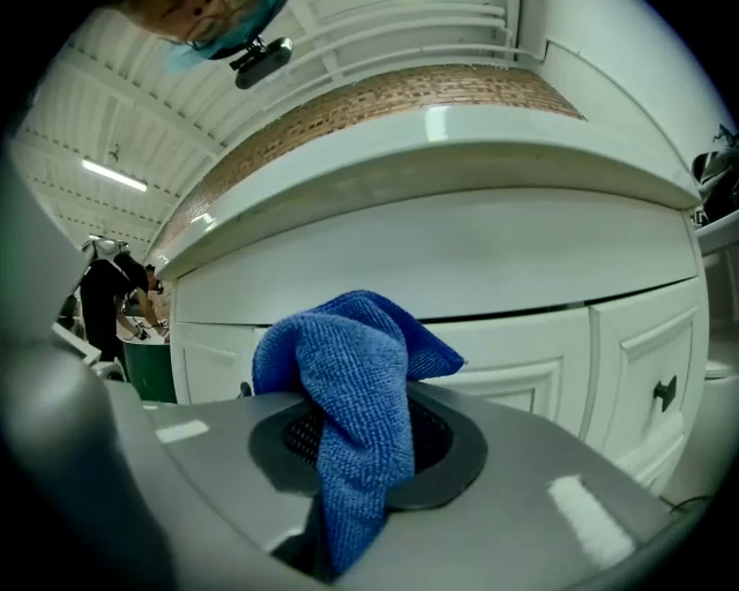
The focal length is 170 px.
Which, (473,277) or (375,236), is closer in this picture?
(473,277)

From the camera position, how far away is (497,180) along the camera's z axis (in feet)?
0.312

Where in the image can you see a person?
(117, 294)

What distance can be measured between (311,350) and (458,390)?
0.330ft

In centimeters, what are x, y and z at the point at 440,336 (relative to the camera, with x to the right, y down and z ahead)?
(4.5, 2.9, 10.8)

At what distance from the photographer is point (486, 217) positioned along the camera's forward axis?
0.351 ft

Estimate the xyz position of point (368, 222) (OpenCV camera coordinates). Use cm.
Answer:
(-0.2, -5.6, 13.4)

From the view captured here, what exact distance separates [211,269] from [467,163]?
32.3 cm

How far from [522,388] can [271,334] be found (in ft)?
0.521

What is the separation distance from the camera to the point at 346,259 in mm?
136

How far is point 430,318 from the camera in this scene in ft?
0.366

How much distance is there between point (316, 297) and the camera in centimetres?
14.0

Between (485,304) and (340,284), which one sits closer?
(485,304)

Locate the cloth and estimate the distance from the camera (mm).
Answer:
(352, 382), 63 mm

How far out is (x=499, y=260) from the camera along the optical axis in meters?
0.101

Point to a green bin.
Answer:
(144, 371)

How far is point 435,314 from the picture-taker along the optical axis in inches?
4.36

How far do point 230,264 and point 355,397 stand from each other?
22.9 cm

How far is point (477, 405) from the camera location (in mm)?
60
